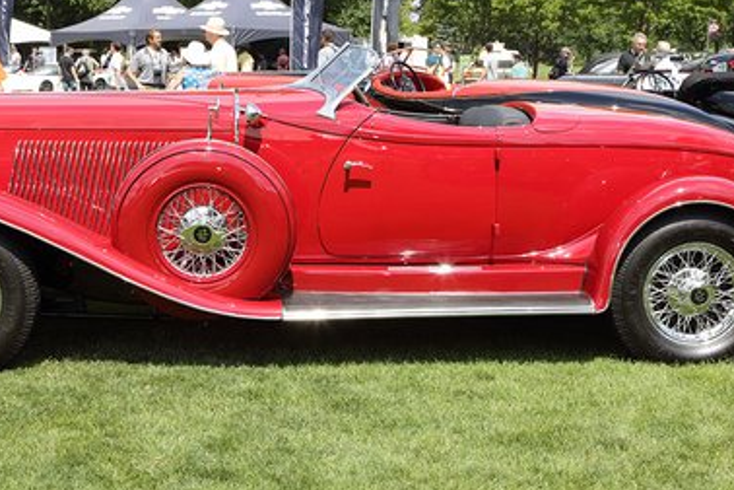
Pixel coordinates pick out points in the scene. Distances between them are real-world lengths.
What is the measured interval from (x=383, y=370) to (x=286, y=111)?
1400 millimetres

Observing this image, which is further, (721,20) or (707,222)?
(721,20)

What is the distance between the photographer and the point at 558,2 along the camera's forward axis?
45654 millimetres

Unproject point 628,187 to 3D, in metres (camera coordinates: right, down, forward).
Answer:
(1.35, -0.30, 5.10)

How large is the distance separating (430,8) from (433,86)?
41201 millimetres

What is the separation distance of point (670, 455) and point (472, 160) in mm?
1736

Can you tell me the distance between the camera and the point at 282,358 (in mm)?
5130

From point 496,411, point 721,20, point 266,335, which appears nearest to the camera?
point 496,411

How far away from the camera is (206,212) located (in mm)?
4743

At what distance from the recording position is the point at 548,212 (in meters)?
5.09

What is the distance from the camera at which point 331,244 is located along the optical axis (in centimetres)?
501

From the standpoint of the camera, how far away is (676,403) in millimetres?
4564

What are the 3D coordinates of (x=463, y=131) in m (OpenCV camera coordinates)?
(0.49, -0.58, 4.99)

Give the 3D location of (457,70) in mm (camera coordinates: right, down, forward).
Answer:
(2210, -4264, 23900)

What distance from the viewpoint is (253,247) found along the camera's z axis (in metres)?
4.76

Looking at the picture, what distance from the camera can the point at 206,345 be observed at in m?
5.31

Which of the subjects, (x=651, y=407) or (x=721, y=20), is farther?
(x=721, y=20)

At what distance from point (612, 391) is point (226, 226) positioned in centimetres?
201

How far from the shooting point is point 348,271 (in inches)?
198

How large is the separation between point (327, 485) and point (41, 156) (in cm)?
237

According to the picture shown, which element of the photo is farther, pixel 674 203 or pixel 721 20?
pixel 721 20

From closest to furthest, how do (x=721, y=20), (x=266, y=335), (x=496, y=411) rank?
(x=496, y=411) < (x=266, y=335) < (x=721, y=20)

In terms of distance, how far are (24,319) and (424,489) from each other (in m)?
2.19
